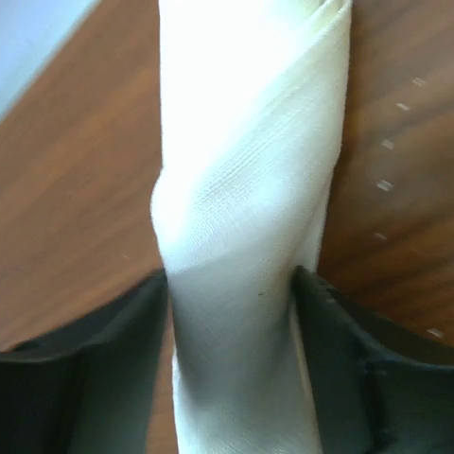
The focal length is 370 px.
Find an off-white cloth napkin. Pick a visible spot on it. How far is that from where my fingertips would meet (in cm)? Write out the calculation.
Where the fingertips would meet: at (232, 277), depth ≈ 14.9 cm
Off-white cloth napkin: at (253, 70), depth ≈ 12.7 cm
Forward = object depth − fingertip depth = 12.7 − 14.9 = -2.2 cm
Right of the fingertips ≈ 0.8 cm
Down from the fingertips ≈ -7.4 cm
Distance = √(forward² + right² + down²) = √((-2.2)² + 0.8² + (-7.4)²) = 7.8 cm
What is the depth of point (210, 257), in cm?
12.9
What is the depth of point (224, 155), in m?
0.12
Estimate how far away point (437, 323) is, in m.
0.13
